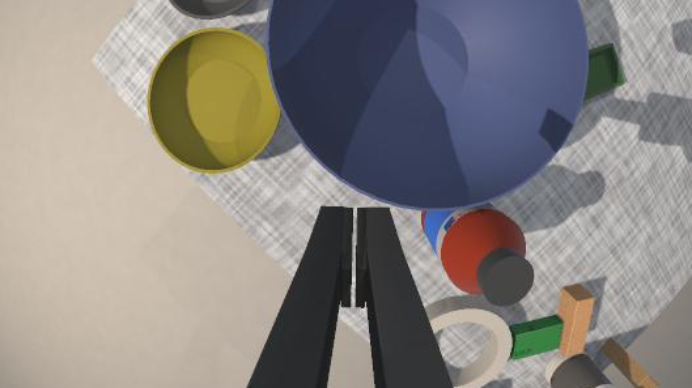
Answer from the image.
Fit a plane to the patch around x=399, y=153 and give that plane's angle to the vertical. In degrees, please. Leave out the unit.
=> 37
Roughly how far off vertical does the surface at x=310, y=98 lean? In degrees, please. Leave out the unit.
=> 27
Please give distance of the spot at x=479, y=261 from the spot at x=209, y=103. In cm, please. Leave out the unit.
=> 22.6
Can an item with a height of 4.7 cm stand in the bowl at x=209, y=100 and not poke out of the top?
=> no
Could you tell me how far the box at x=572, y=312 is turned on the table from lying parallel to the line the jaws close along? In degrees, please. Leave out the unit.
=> 85
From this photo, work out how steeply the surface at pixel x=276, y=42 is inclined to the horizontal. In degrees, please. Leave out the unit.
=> 85
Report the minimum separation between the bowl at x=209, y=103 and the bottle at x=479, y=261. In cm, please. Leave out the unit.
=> 12.8
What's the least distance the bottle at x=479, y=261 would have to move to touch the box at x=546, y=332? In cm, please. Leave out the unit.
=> 10.4
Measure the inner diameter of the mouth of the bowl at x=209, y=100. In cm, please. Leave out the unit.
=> 10.3
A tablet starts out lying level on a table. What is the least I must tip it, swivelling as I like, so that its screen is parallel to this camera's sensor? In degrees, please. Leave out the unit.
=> 13
